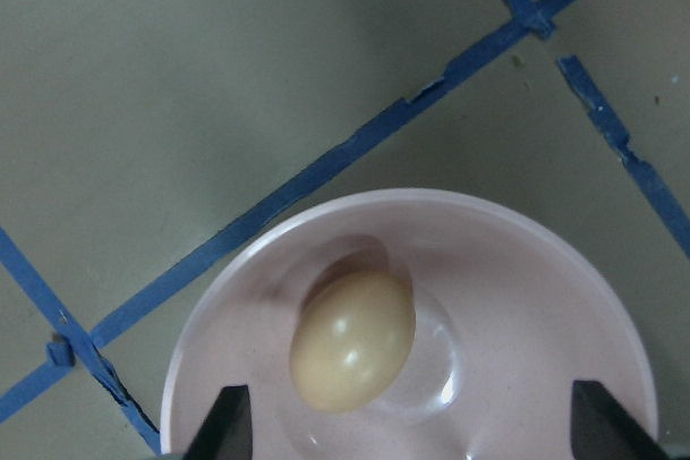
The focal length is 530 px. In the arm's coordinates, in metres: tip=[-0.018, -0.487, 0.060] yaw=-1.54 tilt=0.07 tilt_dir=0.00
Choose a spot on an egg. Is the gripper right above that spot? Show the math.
Egg: at (354, 337)
Where the gripper would land: (400, 363)
Offset right in the picture ≈ -0.017 m
Offset up in the picture ≈ 0.011 m
Picture right, in the arm's axes = (cos(yaw), sin(yaw)) = (cos(-1.54), sin(-1.54)) = (0.031, -1.000)
Picture up, in the arm's axes = (-sin(yaw), cos(yaw)) = (1.000, 0.031)
Move = offset right · picture right + offset up · picture up = -0.017 · (0.031, -1.000) + 0.011 · (1.000, 0.031) = (0.010, 0.017) m
New position = tip + move = (-0.018, -0.487) + (0.010, 0.017) = (-0.008, -0.470) m
Distance to move = √(0.010² + 0.017²) = 0.01972 m
Lined up (within 0.02 m)? 0.01972 < 0.02, so yes
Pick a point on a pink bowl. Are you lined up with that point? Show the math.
Pink bowl: at (519, 320)
Where the gripper would land: (400, 363)
Offset right in the picture ≈ 0.046 m
Offset up in the picture ≈ 0.013 m
Picture right, in the arm's axes = (cos(yaw), sin(yaw)) = (cos(-1.54), sin(-1.54)) = (0.031, -1.000)
Picture up, in the arm's axes = (-sin(yaw), cos(yaw)) = (1.000, 0.031)
Move = offset right · picture right + offset up · picture up = 0.046 · (0.031, -1.000) + 0.013 · (1.000, 0.031) = (0.014, -0.046) m
New position = tip + move = (-0.018, -0.487) + (0.014, -0.046) = (-0.004, -0.533) m
Distance to move = √(0.014² + (-0.046)²) = 0.048 m
Lined up (within 0.02 m)? 0.048 ≥ 0.02, so no
